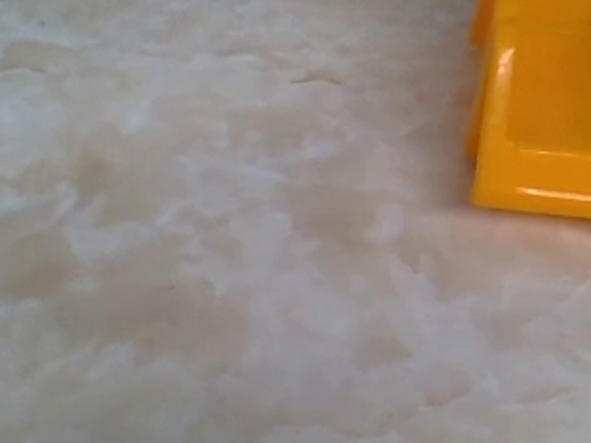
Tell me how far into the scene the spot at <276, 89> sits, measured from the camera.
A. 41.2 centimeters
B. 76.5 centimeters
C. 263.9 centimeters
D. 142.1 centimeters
A.
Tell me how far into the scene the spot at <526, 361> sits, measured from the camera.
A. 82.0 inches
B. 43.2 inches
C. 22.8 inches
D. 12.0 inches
D.
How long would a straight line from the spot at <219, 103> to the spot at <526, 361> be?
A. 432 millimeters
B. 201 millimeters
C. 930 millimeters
B.
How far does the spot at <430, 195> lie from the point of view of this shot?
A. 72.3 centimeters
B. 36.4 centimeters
B.
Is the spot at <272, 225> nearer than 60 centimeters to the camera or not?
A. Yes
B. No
A.
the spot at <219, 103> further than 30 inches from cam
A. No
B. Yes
A.
